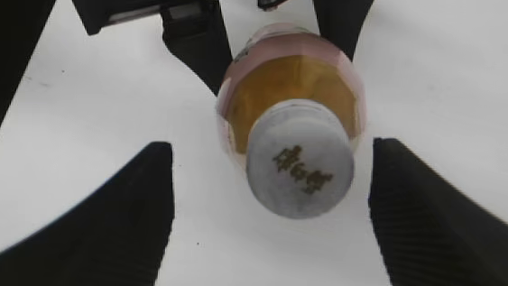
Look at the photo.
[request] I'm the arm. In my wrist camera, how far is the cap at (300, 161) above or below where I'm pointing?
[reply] up by 0.004 m
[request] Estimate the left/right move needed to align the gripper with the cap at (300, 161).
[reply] right by 0.007 m
